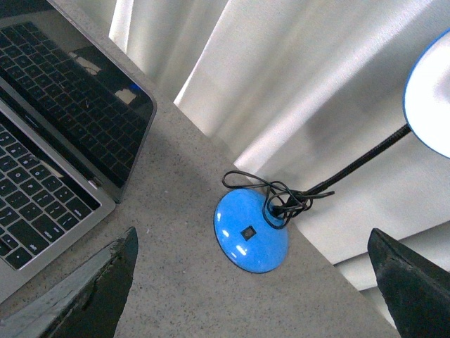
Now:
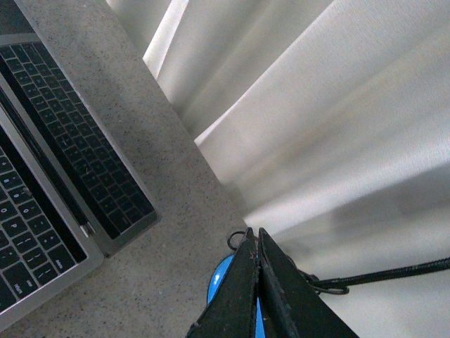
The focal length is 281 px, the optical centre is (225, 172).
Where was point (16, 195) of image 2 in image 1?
[25, 161]
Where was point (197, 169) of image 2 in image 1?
[182, 125]
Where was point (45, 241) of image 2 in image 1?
[60, 196]
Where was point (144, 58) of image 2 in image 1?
[110, 36]
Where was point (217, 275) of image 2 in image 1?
[219, 211]
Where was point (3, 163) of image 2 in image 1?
[7, 137]
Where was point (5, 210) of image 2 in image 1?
[19, 174]
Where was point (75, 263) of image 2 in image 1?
[91, 210]
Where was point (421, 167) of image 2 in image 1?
[366, 59]
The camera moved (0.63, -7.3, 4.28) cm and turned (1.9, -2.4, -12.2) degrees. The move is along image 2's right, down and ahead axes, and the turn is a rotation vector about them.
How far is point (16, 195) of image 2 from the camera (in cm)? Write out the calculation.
Same point in image 1: (25, 161)
Lens distortion: small
Corrected for the turn = (25, 161) rotated by (-1.9, 2.4, 12.2) degrees = (48, 131)
Shift in y = 131 - 195 = -64 px
Pixels from centre = 131 - 172 = -41 px
Depth = (focal length × move down - pixels from centre × move ahead) / shift = (281 × (-7.3) - (-41) × 4.28) / (-64) = (-2051.3 - (-175.48)) / (-64) = -1875.82 / (-64) = 29.3 cm
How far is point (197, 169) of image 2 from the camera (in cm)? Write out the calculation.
Same point in image 1: (182, 125)
Lens distortion: small
Corrected for the turn = (182, 125) rotated by (-1.9, 2.4, 12.2) degrees = (204, 128)
Shift in y = 128 - 169 = -41 px
Pixels from centre = 128 - 172 = -44 px
Depth = (focal length × move down - pixels from centre × move ahead) / shift = (281 × (-7.3) - (-44) × 4.28) / (-41) = (-2051.3 - (-188.32)) / (-41) = -1862.98 / (-41) = 45.4 cm
